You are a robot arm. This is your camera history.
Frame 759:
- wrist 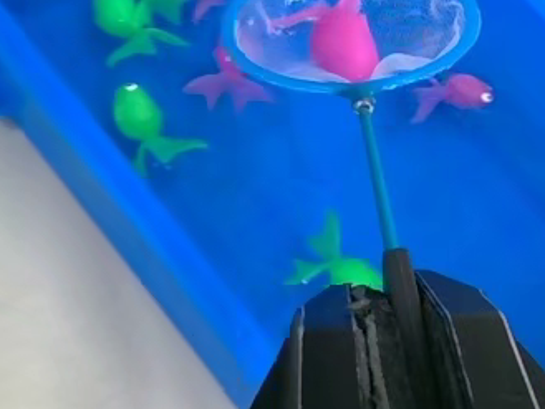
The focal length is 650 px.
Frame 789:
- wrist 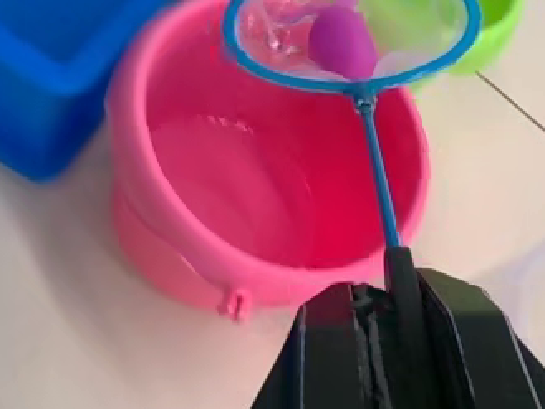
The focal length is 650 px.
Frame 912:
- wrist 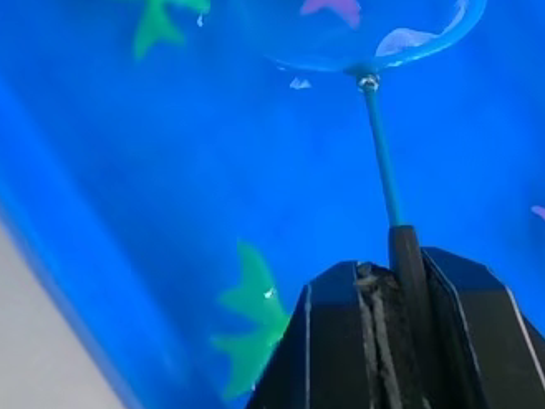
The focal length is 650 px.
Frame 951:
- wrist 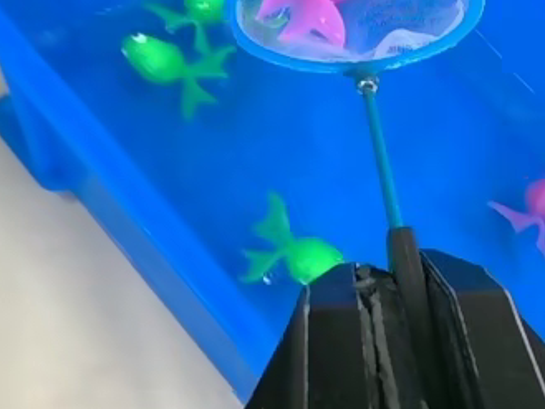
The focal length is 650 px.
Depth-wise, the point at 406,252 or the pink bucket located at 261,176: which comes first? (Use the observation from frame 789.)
The point at 406,252
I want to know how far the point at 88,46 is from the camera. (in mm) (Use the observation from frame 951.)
240 mm
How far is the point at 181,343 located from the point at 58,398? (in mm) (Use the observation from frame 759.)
45 mm
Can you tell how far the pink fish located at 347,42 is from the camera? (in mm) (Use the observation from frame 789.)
193 mm
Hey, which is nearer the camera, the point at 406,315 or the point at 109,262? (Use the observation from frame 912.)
The point at 406,315
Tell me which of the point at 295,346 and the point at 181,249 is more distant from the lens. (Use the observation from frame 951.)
The point at 181,249
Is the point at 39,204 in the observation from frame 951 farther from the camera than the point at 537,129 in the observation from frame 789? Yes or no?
No
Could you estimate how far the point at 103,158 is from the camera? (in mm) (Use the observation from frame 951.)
179 mm
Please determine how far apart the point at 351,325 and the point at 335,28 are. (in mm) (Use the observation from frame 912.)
118 mm
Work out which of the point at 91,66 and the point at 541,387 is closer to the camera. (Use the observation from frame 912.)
The point at 541,387
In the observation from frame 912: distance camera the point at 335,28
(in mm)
173 mm
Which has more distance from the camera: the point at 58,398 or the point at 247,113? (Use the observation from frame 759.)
The point at 247,113
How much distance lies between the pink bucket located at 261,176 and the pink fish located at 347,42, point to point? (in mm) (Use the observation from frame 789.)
112 mm
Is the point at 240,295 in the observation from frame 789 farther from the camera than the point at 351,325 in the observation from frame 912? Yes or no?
Yes
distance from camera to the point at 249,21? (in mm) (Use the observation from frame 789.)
202 mm
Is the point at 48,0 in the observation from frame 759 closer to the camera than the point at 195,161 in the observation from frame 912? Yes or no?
No
